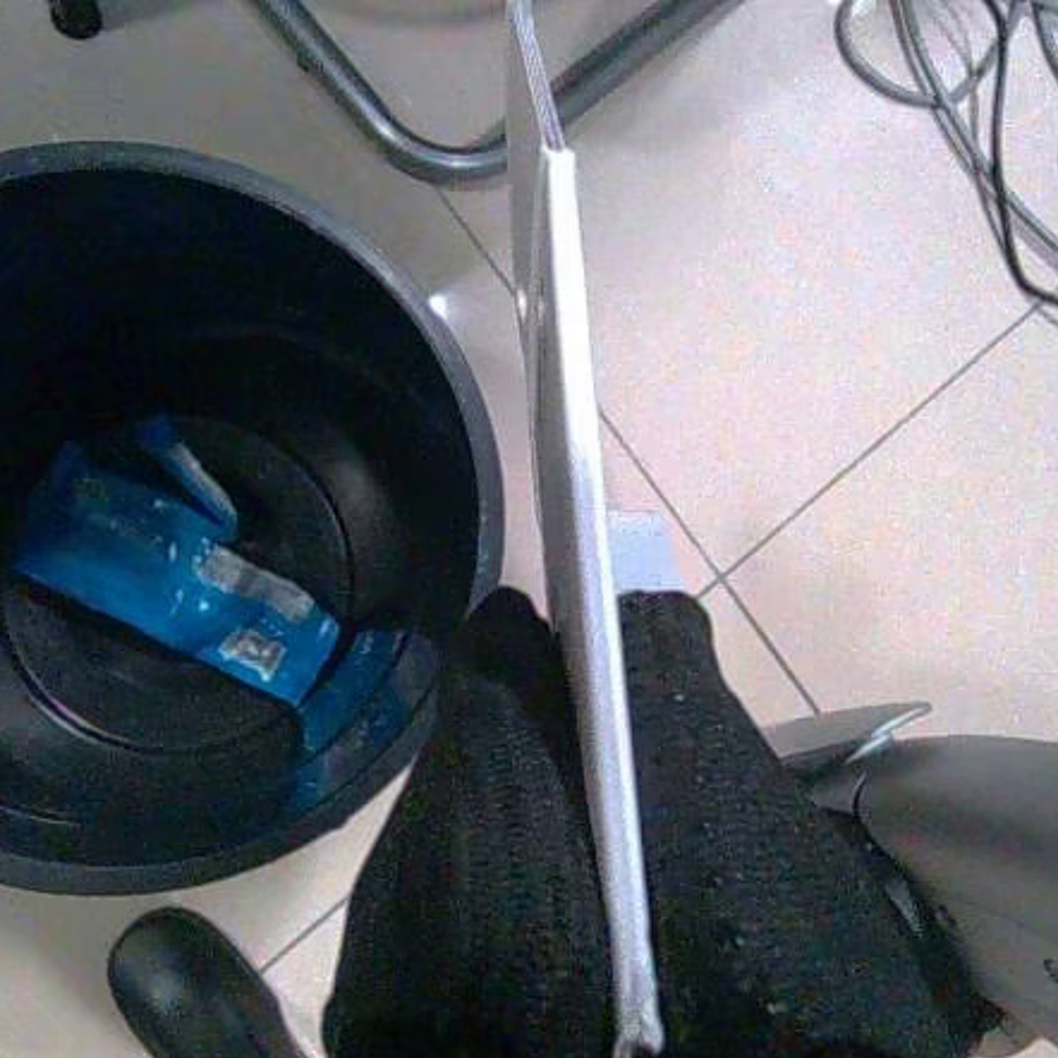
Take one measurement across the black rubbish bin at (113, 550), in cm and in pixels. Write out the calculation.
Real span ≈ 25.8 cm
Opposite edges: (113, 142), (113, 894)
Span in pixels = 894 - 142 = 752 px
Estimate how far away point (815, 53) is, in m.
0.742
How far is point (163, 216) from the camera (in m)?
0.372
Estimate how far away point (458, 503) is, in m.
0.408
